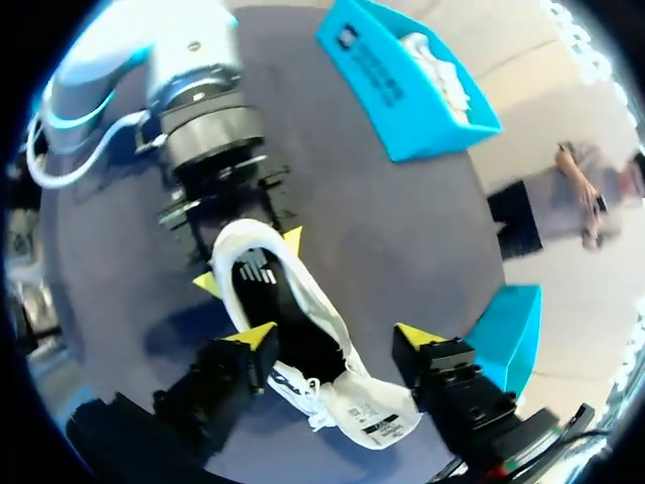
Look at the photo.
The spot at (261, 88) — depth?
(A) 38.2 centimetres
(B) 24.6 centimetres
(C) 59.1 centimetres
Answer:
B
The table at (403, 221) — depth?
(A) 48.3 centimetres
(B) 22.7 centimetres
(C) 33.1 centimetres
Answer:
C
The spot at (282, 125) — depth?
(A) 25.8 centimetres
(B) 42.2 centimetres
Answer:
A
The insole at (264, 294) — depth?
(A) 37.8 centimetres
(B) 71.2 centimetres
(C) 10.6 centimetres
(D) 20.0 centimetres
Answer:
D
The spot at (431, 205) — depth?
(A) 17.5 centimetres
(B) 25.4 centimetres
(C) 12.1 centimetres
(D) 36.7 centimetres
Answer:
D
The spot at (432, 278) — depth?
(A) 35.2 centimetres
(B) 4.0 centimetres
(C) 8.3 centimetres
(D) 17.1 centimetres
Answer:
A
